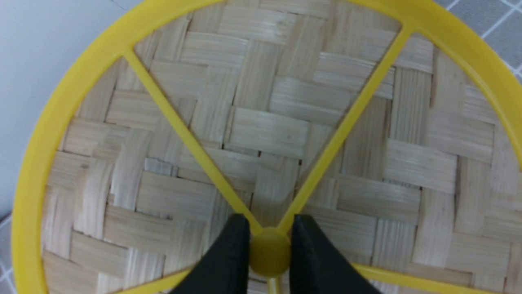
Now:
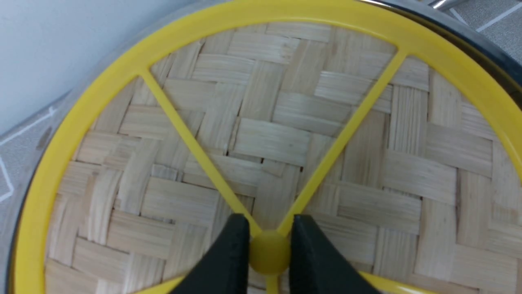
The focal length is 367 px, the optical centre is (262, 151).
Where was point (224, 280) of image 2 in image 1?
on the gripper
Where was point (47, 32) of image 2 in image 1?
hidden
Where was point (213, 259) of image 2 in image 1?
on the gripper
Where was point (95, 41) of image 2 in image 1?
hidden
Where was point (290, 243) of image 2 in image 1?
on the gripper
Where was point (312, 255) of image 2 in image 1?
on the gripper
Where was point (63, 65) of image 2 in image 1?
hidden
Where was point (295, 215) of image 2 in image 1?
on the gripper
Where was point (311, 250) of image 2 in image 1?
on the gripper
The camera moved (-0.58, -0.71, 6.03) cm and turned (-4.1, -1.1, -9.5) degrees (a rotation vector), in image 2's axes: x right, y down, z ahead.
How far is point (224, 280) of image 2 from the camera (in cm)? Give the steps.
Match in image 1: it moves with the camera, so can't triangulate
Estimated depth ≈ 7.9 cm
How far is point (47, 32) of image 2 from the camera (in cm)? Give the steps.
Match in image 1: hidden, so can't triangulate
Estimated depth ≈ 22.7 cm
